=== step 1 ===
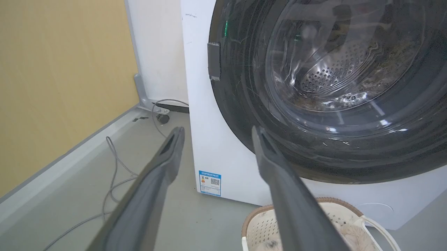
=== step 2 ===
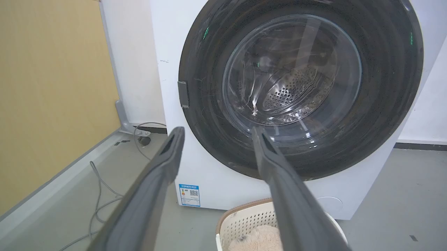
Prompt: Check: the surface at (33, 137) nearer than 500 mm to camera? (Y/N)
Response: N

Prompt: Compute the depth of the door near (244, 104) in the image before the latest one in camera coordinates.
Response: 332 mm

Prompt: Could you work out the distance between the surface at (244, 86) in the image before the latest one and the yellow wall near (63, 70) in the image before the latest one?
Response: 703 mm

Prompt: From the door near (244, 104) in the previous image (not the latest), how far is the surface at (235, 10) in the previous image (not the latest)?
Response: 158 mm

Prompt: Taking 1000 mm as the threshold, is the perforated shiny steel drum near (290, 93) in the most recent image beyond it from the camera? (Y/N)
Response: N

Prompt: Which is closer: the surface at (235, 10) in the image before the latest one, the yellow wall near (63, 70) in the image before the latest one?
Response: the surface at (235, 10) in the image before the latest one

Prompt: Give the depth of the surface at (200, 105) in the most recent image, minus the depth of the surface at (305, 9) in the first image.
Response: 138 mm

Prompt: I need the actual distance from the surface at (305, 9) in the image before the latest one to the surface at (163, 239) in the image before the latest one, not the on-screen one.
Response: 643 mm

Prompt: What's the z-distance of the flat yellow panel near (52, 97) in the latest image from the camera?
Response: 667 mm

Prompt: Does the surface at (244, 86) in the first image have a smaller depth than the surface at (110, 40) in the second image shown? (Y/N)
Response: Y

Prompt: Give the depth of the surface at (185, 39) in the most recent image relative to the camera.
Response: 368 mm

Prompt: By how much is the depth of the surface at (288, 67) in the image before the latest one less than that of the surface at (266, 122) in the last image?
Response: 144 mm

